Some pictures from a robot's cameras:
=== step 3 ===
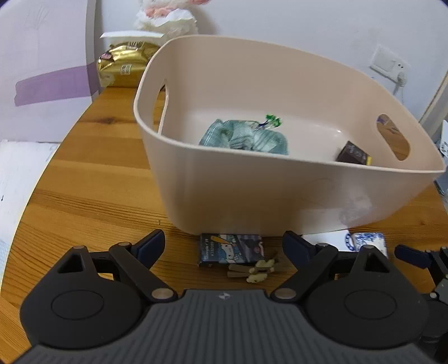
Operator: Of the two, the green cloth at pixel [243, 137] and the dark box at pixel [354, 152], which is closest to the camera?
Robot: the green cloth
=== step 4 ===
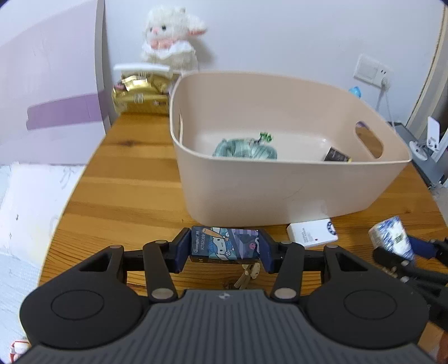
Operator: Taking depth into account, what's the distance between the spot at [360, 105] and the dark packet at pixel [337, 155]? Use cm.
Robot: 9.8cm
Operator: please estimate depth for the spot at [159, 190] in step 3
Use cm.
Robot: 13.2cm
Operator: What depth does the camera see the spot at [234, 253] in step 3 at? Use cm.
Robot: 15.1cm
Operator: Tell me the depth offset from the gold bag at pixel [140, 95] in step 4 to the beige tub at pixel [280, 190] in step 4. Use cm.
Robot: -19.0cm
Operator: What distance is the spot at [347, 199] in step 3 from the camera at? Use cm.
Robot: 11.9cm
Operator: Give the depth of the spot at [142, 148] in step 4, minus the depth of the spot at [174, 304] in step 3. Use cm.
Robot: 26.7cm
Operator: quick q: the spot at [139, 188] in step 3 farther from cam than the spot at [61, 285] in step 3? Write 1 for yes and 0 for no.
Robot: 1
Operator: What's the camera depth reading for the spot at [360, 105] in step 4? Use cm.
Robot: 27.5cm
